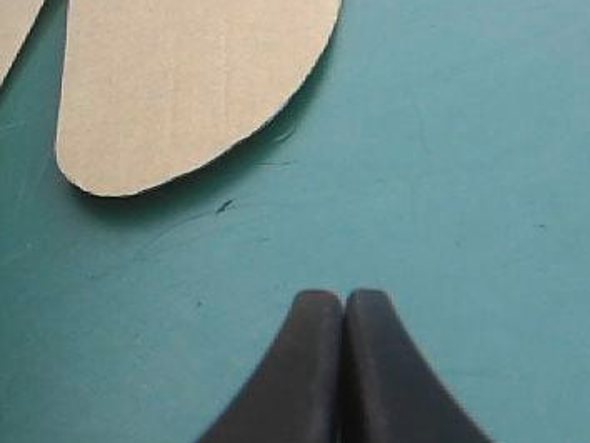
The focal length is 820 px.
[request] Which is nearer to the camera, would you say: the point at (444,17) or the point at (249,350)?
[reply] The point at (249,350).
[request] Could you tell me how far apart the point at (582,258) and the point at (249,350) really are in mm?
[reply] ~107 mm.
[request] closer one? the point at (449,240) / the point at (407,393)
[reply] The point at (407,393).
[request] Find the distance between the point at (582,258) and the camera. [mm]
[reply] ~257 mm.
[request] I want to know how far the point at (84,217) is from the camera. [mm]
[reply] ~256 mm.
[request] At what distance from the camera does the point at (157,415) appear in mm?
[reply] ~238 mm.
